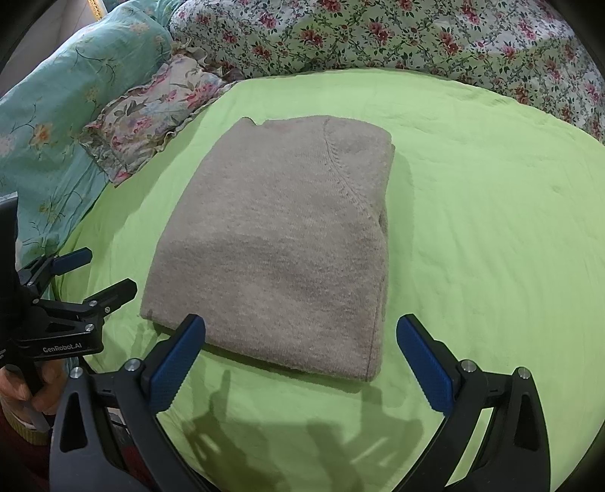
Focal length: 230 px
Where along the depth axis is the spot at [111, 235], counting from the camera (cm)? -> 35.1 centimeters
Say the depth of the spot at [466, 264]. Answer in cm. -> 17.3 centimeters
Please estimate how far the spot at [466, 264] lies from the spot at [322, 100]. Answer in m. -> 0.355 meters
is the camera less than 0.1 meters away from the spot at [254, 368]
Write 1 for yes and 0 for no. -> 0
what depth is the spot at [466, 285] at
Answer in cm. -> 16.5 centimeters
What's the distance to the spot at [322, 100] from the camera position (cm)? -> 35.7 centimeters
